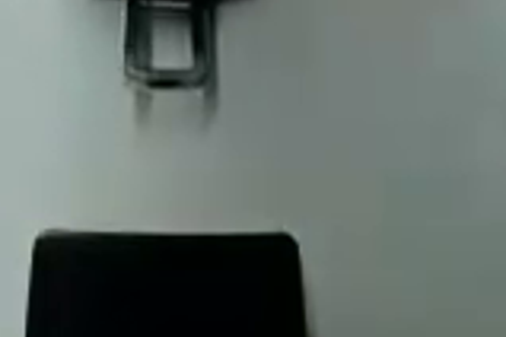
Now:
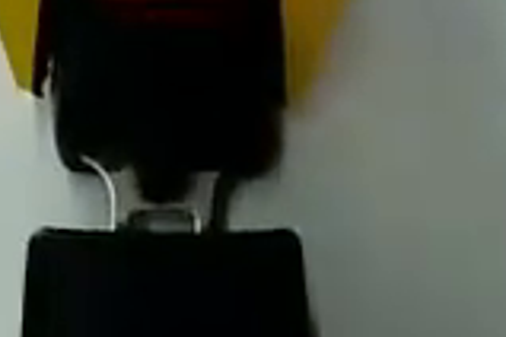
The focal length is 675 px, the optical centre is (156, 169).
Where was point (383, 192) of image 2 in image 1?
[382, 197]
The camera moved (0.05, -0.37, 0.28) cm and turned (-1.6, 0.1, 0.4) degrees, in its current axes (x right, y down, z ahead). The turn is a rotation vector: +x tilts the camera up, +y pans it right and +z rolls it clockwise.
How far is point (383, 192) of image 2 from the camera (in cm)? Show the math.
Same point in image 1: (382, 197)
Lens distortion: too large to triangulate
Estimated depth ~ 15.8 cm
